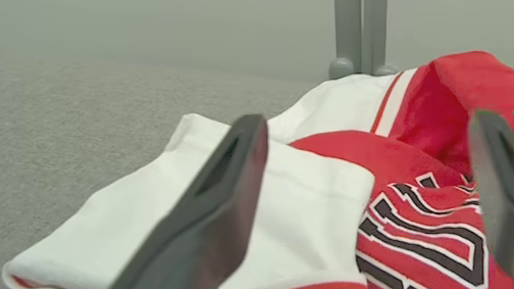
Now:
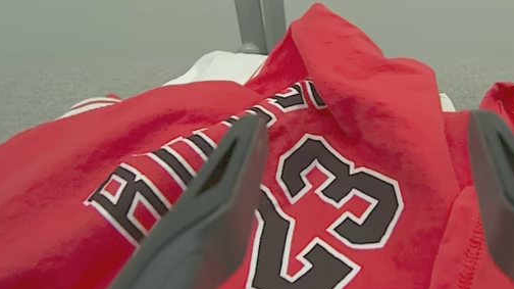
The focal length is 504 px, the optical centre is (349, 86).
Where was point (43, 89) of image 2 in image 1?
[132, 106]
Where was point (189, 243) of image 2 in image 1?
on the gripper
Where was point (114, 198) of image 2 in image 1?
out of view
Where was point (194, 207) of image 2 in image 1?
on the gripper
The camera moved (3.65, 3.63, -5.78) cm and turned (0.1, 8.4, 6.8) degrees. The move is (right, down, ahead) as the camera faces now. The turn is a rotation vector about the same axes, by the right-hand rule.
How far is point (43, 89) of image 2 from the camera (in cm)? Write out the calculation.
In image 1: (132, 106)
Lens distortion: small
With the camera's turn undone = (132, 106) rotated by (-0.1, -8.4, -6.8) degrees = (42, 141)
Shift in y = 141 - 89 = 52 px
Pixels from centre = 141 - 86 = 55 px
Depth = (focal length * move down - pixels from centre * move ahead) / shift = (504 * 3.63 - 55 * (-5.78)) / 52 = (1829.52 - (-317.9)) / 52 = 2147.42 / 52 = 41.3 cm
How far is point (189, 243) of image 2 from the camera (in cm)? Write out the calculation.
In image 1: it moves with the camera, so can't triangulate
Depth by eye: about 7.2 cm
